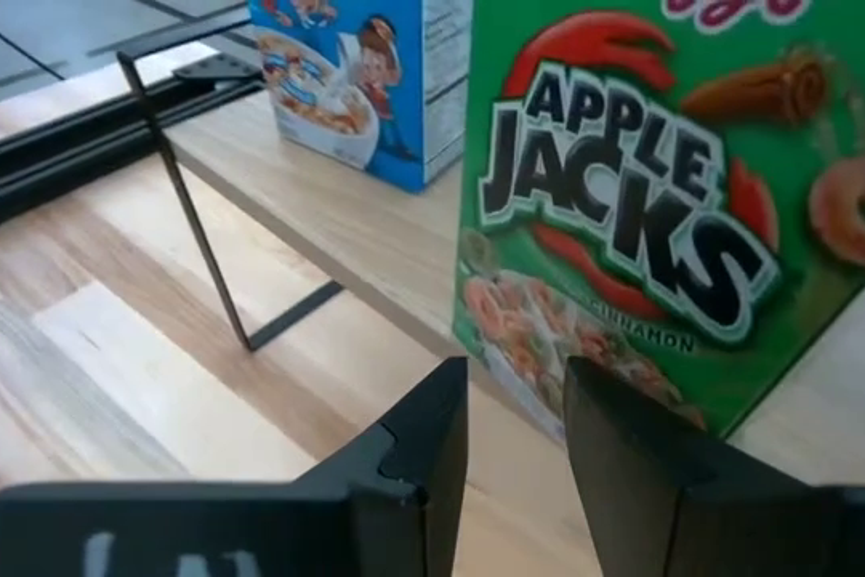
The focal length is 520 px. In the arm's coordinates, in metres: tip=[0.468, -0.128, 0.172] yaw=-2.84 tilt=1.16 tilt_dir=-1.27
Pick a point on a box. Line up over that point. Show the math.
Box: at (364, 56)
Where the gripper would land: below the image
Error right in the image ≈ -0.046 m
Error up in the image ≈ 0.105 m
Image right, in the arm's axes = (cos(yaw), sin(yaw)) = (cos(-2.84), sin(-2.84)) = (-0.955, -0.297)
Image up, in the arm's axes = (-sin(yaw), cos(yaw)) = (0.297, -0.955)
Move = error right * image right + error up * image up = -0.046 * (-0.955, -0.297) + 0.105 * (0.297, -0.955) = (0.075, -0.087) m
New position = tip + move = (0.468, -0.128) + (0.075, -0.087) = (0.543, -0.215) m
Length of the move = sqrt(0.075^2 + (-0.087)^2) = 0.115 m
Already lined up (within 0.02 m)? 0.115 >= 0.02, so no
